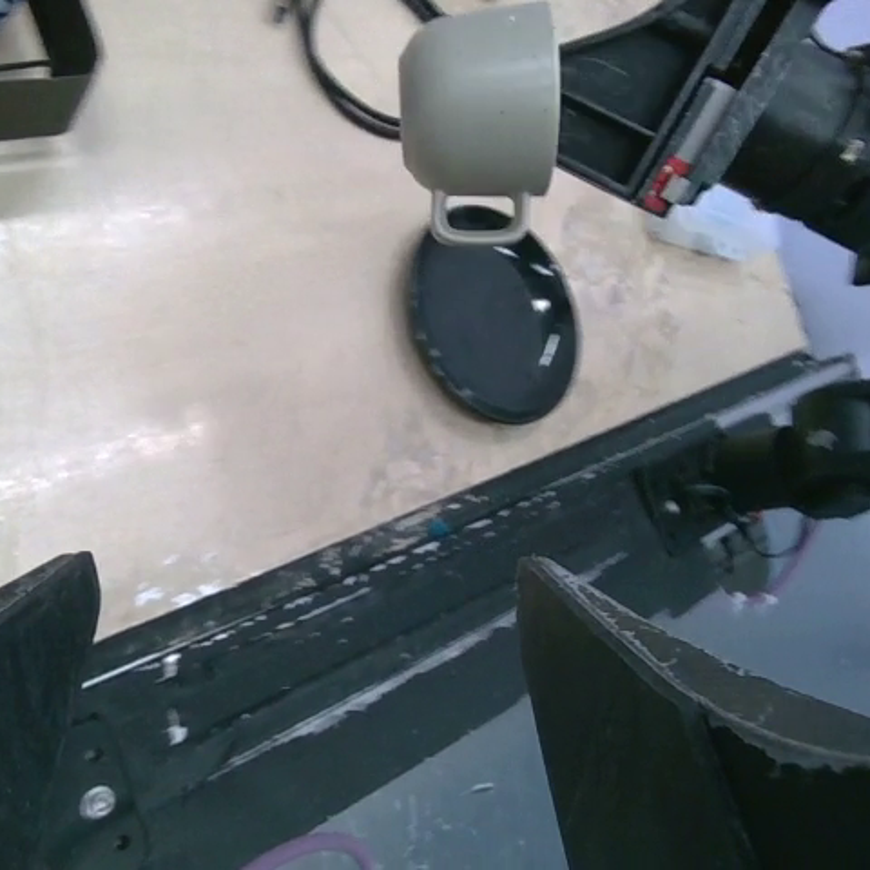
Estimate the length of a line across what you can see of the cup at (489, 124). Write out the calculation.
Physical size ≈ 5.5 cm
Opposite edges: (400, 130), (559, 121)
Size in the image = √((559 − 400)² + (130 − 121)²) = 159 px
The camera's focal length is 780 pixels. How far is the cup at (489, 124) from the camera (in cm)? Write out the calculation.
Depth = focal length × physical size / size in the image = 780 × 5.5 / 159 = 27.0 cm
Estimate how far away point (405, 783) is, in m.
0.425
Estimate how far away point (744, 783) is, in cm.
6.5
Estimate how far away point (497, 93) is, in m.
0.261
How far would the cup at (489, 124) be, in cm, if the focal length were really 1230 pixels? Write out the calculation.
Depth = focal length × physical size / size in the image = 1230 × 5.5 / 159 = 42.5 cm
